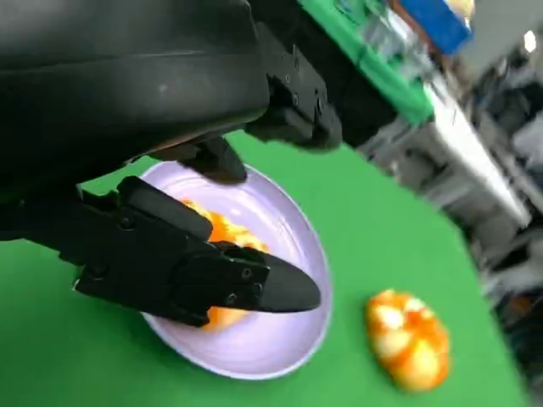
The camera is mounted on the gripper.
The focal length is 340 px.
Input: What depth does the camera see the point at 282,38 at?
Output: 77.4 centimetres.
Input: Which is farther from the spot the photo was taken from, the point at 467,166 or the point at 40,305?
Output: The point at 467,166.
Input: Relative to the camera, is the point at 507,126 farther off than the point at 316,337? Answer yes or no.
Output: Yes.
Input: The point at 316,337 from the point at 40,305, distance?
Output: 19.2 centimetres.
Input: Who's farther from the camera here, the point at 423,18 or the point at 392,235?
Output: The point at 423,18.
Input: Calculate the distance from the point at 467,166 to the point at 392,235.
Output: 67.3 centimetres.
